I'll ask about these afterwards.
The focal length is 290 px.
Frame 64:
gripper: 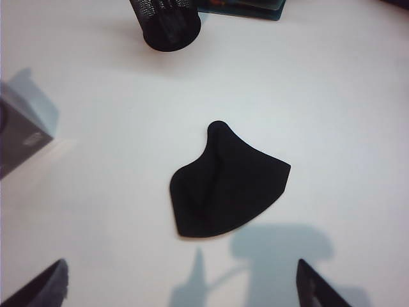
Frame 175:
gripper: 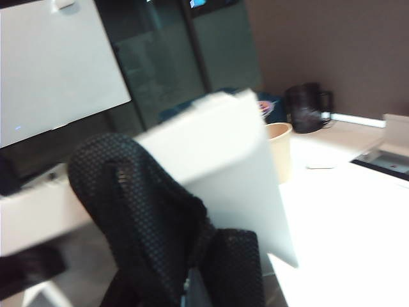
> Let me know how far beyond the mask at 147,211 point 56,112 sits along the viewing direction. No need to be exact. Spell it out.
Two hundred twenty centimetres
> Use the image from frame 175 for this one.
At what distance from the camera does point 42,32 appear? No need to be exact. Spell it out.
Two hundred twelve centimetres
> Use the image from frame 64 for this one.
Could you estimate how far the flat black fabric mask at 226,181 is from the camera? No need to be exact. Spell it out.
Thirty centimetres
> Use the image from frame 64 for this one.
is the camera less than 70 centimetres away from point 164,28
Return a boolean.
True
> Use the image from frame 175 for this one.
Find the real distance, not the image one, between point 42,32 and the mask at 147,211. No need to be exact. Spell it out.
Two hundred fifty-two centimetres
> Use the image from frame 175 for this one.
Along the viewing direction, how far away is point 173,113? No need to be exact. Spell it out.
Eighty-seven centimetres
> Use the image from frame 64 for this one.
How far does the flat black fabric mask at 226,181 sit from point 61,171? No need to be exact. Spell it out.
Twenty centimetres
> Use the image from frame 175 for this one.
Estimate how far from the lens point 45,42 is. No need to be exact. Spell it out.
Two hundred thirteen centimetres
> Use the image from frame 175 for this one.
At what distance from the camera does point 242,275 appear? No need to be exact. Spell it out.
Nine centimetres
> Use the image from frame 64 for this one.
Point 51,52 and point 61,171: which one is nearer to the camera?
Point 61,171
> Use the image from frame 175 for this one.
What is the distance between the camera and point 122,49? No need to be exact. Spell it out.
Two hundred fifty-three centimetres
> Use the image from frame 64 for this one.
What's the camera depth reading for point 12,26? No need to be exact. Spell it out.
Forty-seven centimetres
